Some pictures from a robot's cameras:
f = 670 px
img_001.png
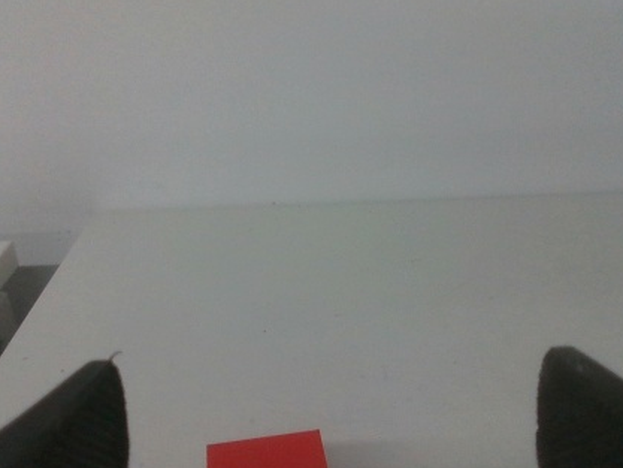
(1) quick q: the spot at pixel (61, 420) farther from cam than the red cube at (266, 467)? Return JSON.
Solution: {"result": false}
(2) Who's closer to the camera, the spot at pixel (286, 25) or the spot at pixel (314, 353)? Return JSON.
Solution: {"result": "spot at pixel (314, 353)"}
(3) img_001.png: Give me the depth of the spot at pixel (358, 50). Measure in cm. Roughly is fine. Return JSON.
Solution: {"result_cm": 59}
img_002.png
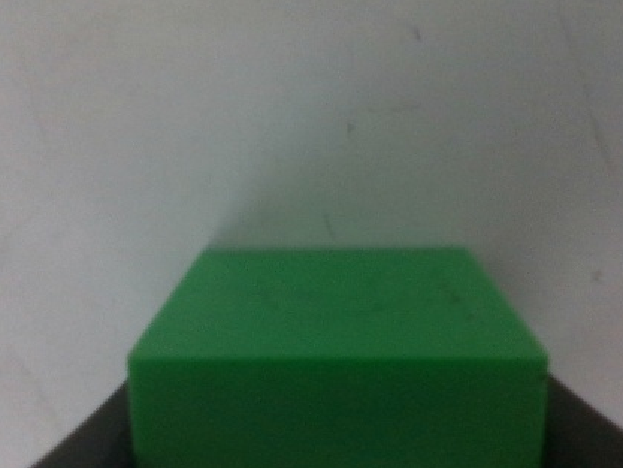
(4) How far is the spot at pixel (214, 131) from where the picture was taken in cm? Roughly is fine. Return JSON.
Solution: {"result_cm": 12}
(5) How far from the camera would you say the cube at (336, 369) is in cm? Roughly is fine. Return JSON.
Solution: {"result_cm": 9}
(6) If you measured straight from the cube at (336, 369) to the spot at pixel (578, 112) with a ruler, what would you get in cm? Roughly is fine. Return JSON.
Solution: {"result_cm": 7}
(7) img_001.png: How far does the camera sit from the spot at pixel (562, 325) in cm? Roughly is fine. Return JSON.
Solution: {"result_cm": 45}
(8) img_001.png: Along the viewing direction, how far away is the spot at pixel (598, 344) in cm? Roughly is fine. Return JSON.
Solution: {"result_cm": 43}
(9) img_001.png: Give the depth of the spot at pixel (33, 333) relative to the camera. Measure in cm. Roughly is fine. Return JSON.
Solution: {"result_cm": 47}
